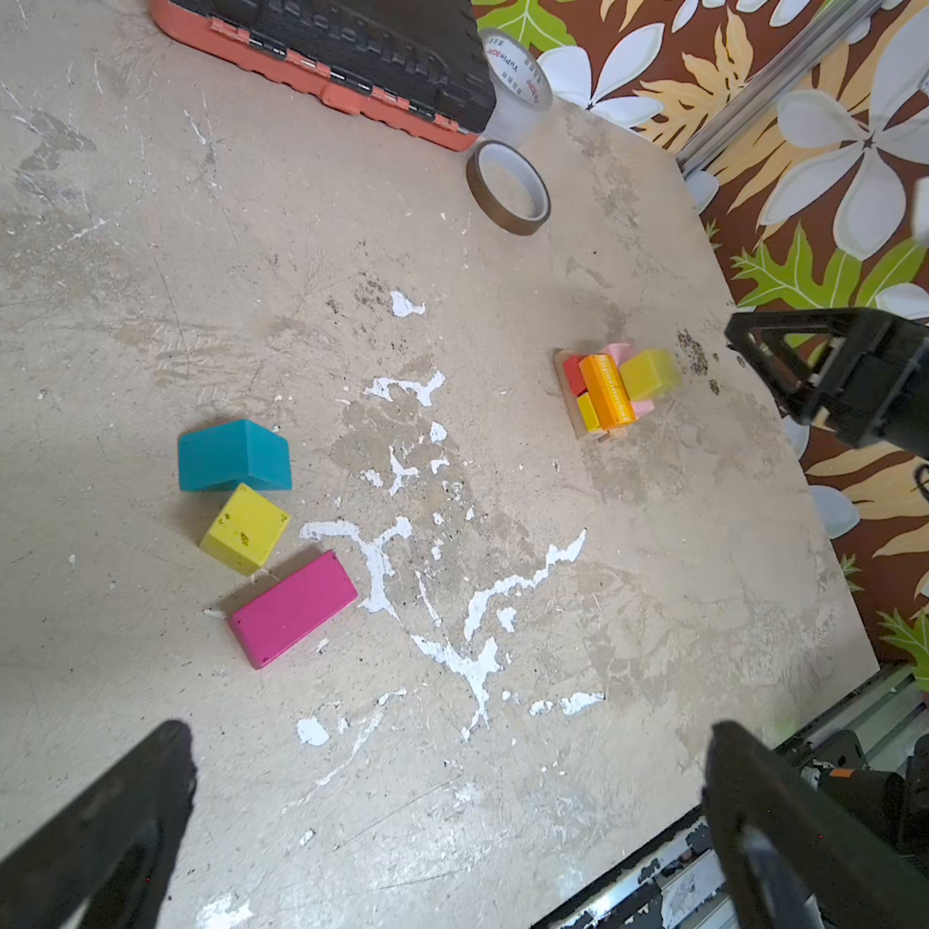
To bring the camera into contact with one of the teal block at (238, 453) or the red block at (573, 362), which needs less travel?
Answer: The teal block
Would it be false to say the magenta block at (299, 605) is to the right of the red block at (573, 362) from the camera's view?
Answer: Yes
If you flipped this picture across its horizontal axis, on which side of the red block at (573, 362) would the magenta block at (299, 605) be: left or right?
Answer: Left
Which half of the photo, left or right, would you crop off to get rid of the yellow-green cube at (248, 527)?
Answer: Left
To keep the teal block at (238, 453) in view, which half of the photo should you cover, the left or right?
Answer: Right
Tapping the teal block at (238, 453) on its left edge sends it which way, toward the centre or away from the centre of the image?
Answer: Toward the centre
